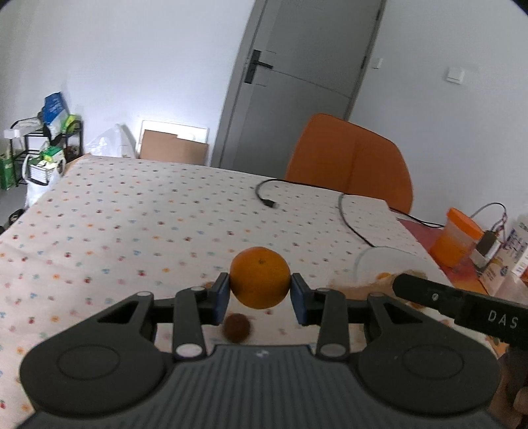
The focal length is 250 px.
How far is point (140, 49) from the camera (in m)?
1.15
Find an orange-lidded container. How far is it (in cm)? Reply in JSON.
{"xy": [457, 237], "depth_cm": 40.0}
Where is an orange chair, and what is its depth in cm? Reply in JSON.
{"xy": [350, 158], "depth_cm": 74.2}
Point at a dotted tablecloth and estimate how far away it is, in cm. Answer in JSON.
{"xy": [132, 224], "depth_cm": 27.2}
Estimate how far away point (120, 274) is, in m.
0.21
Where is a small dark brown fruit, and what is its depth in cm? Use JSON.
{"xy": [236, 327], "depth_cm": 18.5}
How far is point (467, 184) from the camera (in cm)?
74.4
